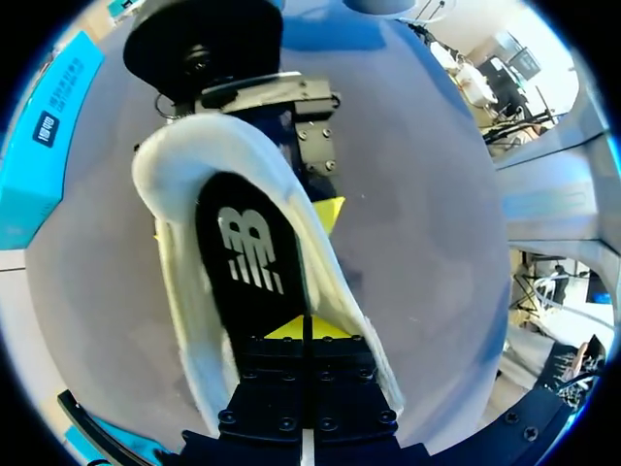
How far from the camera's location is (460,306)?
0.622 ft

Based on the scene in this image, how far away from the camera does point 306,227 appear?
71mm

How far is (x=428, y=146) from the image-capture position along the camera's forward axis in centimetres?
18.7

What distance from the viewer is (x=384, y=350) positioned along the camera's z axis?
0.17 meters

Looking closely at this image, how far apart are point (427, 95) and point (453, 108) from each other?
0.05 meters

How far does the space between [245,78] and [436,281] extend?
237mm

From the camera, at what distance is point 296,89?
88mm

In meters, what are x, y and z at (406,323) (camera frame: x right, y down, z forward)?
(0.098, 0.087, 0.178)

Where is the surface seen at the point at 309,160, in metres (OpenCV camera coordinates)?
(0.000, -0.043, 0.109)

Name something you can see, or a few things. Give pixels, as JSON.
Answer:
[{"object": "black insole", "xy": [247, 258]}]

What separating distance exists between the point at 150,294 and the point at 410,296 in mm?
252

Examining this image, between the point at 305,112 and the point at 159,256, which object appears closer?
the point at 305,112

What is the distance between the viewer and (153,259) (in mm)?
148

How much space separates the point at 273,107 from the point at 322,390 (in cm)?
13.1

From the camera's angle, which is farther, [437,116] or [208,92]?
[437,116]

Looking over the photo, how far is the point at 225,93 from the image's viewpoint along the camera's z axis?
8.3 cm

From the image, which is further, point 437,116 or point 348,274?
point 437,116

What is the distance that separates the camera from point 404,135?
18.2 centimetres
